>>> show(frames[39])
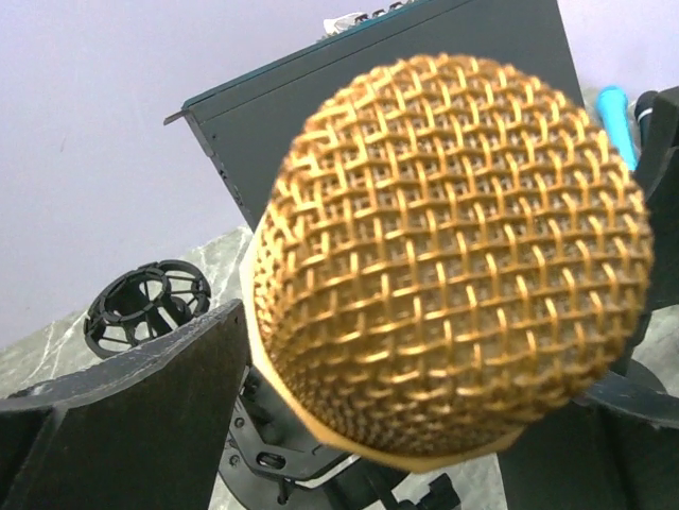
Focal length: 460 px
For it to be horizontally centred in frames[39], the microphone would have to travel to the left.
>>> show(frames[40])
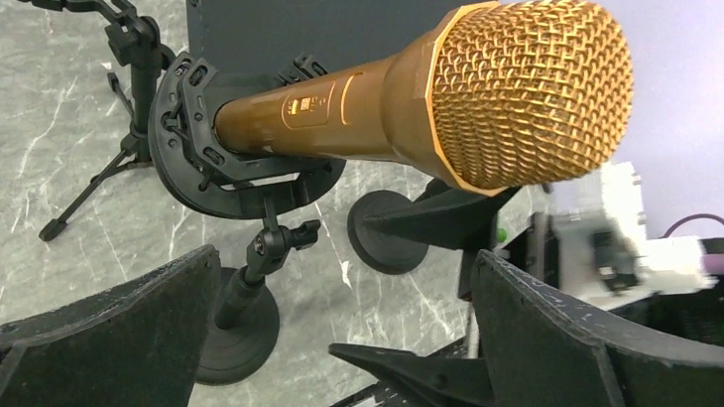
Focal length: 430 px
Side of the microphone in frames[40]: right.
